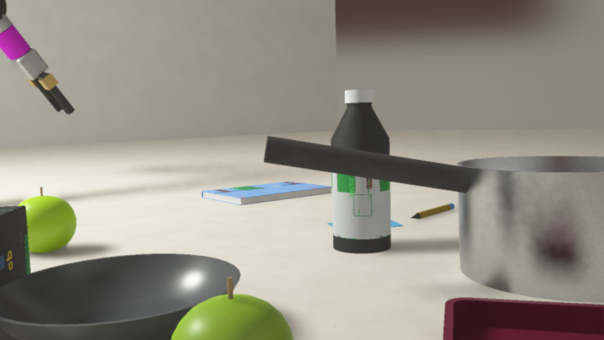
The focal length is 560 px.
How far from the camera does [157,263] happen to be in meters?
0.442

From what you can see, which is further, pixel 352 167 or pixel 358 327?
pixel 352 167

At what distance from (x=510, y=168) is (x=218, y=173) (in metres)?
1.030

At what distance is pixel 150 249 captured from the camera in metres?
0.620

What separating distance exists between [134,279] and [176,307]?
4.9 centimetres

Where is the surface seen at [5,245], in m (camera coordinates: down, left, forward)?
(0.054, 0.211, 0.402)

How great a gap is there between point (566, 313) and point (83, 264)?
340mm

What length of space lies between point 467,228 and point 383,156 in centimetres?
9.6

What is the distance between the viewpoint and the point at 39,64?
4.577 feet

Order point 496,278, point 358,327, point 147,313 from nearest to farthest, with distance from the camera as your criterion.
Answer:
point 358,327 < point 147,313 < point 496,278

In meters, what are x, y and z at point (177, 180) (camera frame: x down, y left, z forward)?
(0.025, 0.297, 1.341)

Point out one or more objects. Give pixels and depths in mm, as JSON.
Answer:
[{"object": "book", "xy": [265, 192], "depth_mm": 980}, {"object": "pot", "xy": [532, 216], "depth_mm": 412}, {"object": "bottle", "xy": [360, 194], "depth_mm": 564}, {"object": "pen", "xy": [433, 211], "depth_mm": 772}]

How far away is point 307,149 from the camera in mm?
444

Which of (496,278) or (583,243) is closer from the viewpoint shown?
(583,243)

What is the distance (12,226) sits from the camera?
1.364ft

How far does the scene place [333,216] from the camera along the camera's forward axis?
590 millimetres

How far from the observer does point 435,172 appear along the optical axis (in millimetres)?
455

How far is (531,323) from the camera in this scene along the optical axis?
34.7cm
